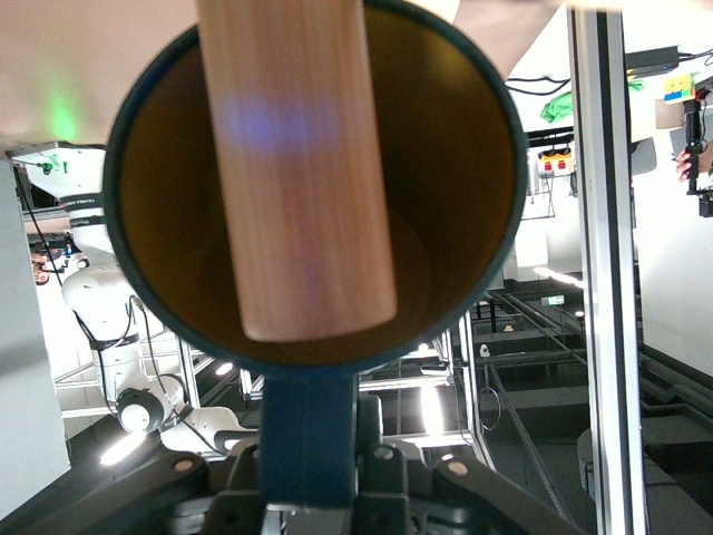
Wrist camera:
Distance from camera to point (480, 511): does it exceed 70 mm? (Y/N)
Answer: Y
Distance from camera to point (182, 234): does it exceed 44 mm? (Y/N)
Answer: Y
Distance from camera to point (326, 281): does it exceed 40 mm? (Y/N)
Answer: Y
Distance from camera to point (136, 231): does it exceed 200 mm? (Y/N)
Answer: N
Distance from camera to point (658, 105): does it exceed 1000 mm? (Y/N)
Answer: Y
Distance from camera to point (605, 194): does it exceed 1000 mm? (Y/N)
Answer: N
